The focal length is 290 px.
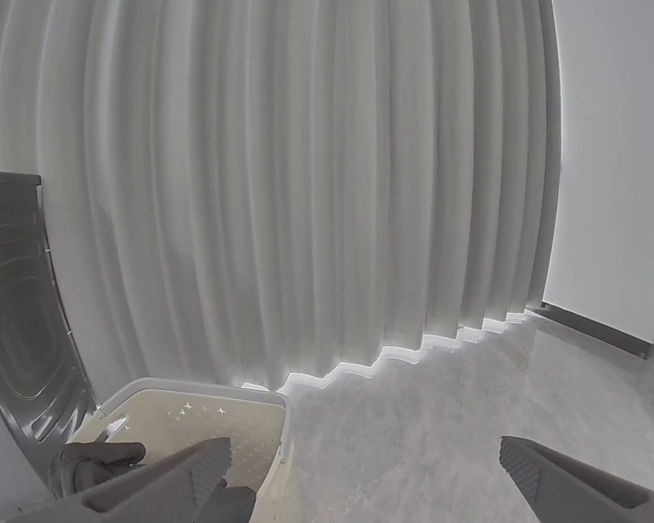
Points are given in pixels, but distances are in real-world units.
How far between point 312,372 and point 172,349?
519 millimetres

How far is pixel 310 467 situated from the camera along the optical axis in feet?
2.25

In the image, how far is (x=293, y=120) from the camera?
0.90 meters

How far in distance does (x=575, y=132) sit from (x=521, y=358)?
4.253ft

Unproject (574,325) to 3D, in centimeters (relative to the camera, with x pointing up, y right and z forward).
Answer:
(-34.6, 144.4, 132.2)

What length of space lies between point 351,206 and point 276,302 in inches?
16.42

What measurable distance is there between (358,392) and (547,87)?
6.136ft

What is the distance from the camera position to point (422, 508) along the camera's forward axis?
1.719 feet

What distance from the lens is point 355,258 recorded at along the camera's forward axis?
1.06 meters

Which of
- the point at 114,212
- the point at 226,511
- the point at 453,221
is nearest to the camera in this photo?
the point at 226,511

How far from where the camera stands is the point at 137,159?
0.78 metres

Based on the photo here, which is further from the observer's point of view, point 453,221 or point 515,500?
point 453,221

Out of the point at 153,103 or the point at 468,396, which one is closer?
the point at 153,103

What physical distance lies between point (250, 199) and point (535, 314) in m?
1.77

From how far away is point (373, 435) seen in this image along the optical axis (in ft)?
2.60

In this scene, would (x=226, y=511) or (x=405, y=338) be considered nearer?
(x=226, y=511)

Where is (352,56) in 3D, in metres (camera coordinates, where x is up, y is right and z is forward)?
(0.705, 0.069, 0.899)

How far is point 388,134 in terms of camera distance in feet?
3.25

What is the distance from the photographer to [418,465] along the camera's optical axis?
2.148 feet

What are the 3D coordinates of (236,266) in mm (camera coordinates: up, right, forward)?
(-12, -293, 940)

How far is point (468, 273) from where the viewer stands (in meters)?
1.28

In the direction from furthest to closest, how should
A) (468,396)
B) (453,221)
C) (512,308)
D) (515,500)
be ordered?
(512,308), (453,221), (468,396), (515,500)

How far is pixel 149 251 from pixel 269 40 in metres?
0.74
